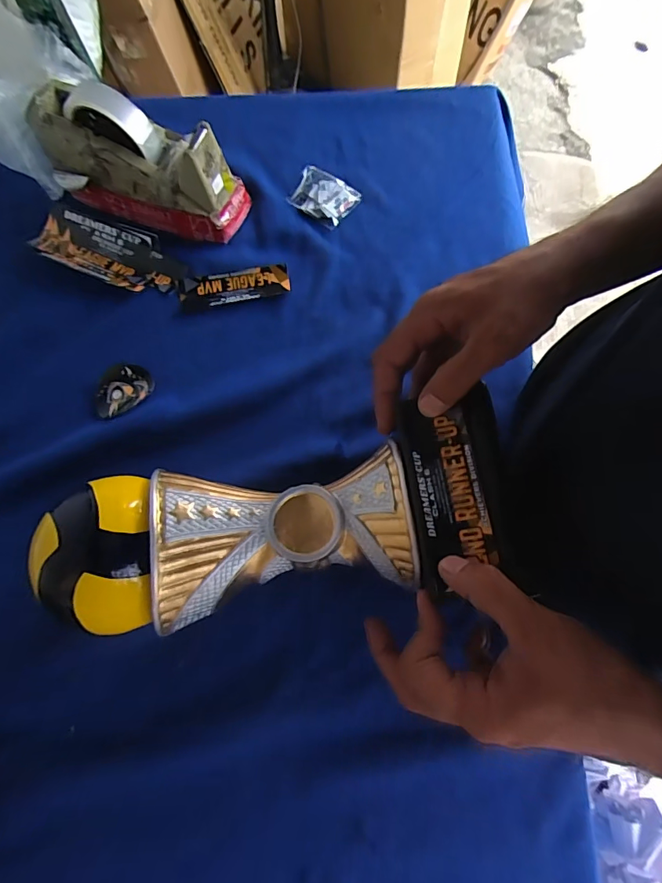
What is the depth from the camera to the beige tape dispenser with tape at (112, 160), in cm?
49.2
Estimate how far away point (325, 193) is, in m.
0.53
